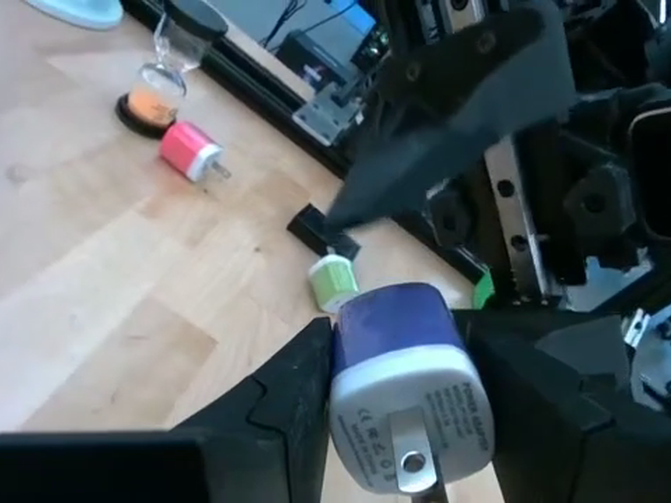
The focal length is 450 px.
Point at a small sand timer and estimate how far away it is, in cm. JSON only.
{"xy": [158, 84], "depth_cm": 33.9}
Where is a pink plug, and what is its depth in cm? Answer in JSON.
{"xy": [192, 151], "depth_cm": 32.9}
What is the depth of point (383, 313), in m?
0.10
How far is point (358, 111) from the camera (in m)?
0.56
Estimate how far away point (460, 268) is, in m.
0.53
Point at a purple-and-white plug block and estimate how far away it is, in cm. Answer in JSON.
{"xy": [394, 366], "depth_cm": 8.0}
